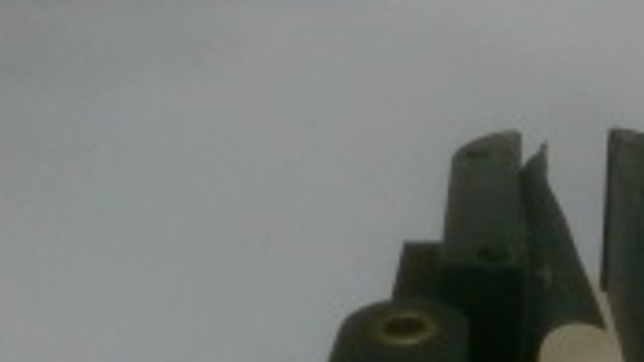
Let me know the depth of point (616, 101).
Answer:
~19.9 centimeters.
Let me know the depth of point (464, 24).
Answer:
~22.3 centimeters.
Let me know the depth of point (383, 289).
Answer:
~18.7 centimeters.
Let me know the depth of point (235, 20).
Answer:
~24.2 centimeters.
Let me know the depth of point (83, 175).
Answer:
~22.3 centimeters.
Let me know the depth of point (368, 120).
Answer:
~21.3 centimeters.
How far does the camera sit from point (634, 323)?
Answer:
~8.2 centimeters.
